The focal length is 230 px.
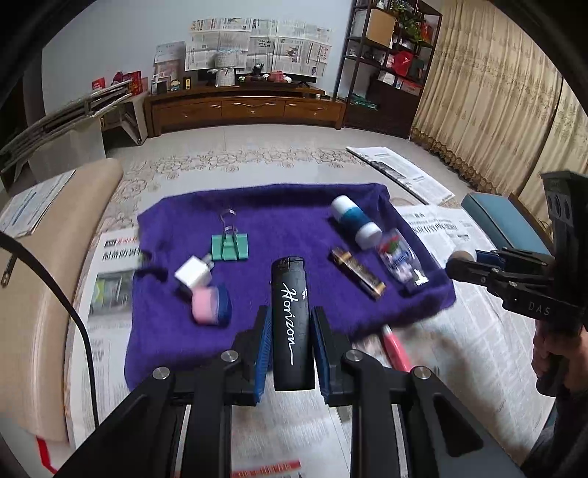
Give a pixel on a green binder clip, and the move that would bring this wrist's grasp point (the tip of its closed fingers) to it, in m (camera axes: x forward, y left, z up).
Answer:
[230,247], offset (0.116, 0.067, 0.044)

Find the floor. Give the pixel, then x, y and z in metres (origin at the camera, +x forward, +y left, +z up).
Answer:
[257, 136], at (1.596, 0.260, 0.944)

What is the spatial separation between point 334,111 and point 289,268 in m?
2.253

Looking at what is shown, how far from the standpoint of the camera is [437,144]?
2009 mm

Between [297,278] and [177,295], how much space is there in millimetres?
149

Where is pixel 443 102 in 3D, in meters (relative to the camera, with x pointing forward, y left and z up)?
(1.667, -1.725, 1.731)

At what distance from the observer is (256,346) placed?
83 millimetres

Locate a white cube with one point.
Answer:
[192, 274]

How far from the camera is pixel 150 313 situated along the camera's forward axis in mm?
166

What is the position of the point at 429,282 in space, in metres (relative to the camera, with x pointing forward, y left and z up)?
(0.232, -0.167, -0.032)

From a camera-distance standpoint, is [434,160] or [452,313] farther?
[434,160]

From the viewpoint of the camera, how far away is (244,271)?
0.243 m

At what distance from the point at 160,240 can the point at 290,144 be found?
1.553m

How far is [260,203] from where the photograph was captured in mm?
306

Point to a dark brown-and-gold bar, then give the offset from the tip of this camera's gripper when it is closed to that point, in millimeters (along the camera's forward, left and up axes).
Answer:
(358, 272), offset (120, -79, 16)

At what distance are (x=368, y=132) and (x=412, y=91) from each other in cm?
83.0

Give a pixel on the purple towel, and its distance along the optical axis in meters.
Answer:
(257, 221), 0.298 meters

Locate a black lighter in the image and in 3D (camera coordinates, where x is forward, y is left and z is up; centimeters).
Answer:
(292, 324), at (11.5, -0.1, -3.6)

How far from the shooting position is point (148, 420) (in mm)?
41

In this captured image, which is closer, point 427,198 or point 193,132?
point 427,198

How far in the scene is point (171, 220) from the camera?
9.93 inches

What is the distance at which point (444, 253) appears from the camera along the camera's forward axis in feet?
1.049

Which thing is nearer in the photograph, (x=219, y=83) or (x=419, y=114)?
(x=219, y=83)
